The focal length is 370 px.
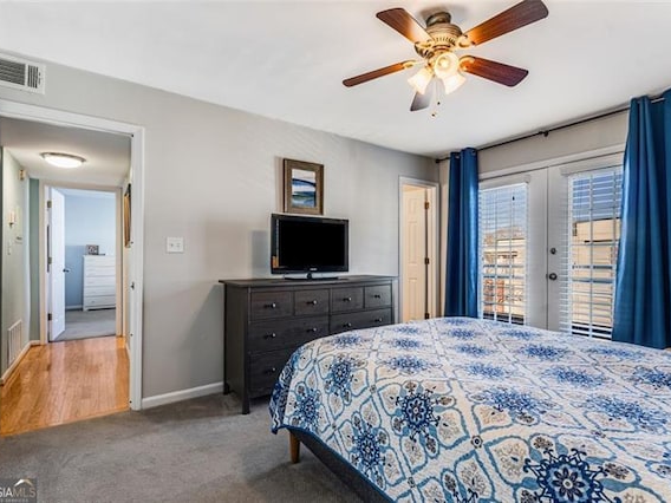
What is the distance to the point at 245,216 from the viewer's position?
129 inches

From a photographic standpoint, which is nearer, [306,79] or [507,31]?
[507,31]

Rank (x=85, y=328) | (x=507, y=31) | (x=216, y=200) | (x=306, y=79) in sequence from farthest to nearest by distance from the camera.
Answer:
(x=85, y=328) > (x=216, y=200) > (x=306, y=79) > (x=507, y=31)

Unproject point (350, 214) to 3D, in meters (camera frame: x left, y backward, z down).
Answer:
(-0.16, -3.98, -0.40)

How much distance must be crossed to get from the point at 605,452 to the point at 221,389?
2.84 m

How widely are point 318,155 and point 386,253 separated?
138 centimetres

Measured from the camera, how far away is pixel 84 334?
17.6 ft

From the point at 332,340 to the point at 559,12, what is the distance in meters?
2.07

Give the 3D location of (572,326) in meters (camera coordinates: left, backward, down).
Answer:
(-2.22, -3.42, 0.70)

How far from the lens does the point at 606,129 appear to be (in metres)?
3.17

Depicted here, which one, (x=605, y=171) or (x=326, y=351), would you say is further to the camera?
(x=605, y=171)

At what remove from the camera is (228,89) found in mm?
2821

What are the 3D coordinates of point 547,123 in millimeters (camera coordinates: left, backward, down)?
(-2014, -3469, -1216)

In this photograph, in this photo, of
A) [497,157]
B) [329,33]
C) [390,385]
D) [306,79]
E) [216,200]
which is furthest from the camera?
[497,157]

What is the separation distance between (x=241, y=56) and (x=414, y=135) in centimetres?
207

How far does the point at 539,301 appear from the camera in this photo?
367 cm

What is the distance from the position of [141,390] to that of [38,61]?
7.70 ft

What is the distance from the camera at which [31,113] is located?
244cm

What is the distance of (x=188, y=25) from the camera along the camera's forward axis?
2.06m

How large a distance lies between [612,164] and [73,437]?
14.8 ft

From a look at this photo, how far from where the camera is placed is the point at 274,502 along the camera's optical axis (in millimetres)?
1712

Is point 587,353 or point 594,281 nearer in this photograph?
point 587,353

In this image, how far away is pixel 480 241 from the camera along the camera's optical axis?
422 cm
